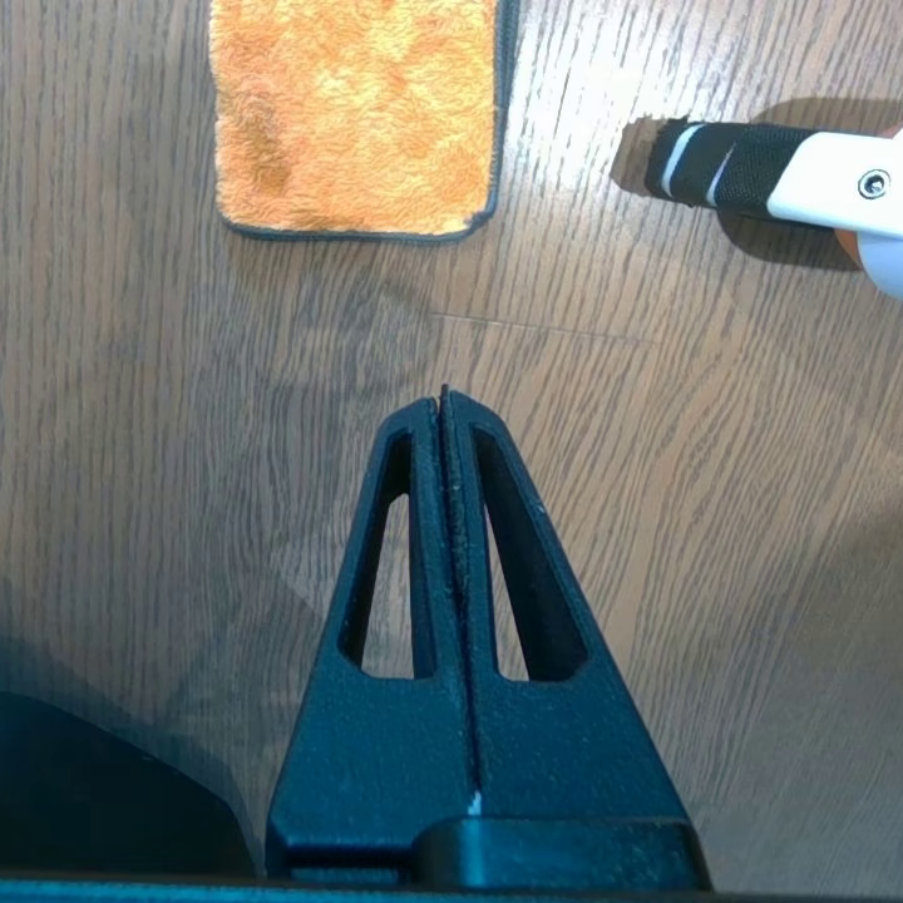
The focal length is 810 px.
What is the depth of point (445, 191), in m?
0.40
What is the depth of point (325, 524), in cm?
47.9
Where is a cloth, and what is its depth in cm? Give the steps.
Pixel: (358, 119)
Edge pixels: (216, 120), (504, 120)
Apparent span = 504 − 216 = 288 px
True span ≈ 14.1 cm
Depth = focal length × true span ÷ apparent span = 810 × 14.1 ÷ 288 = 39.7 cm
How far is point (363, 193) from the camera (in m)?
0.40
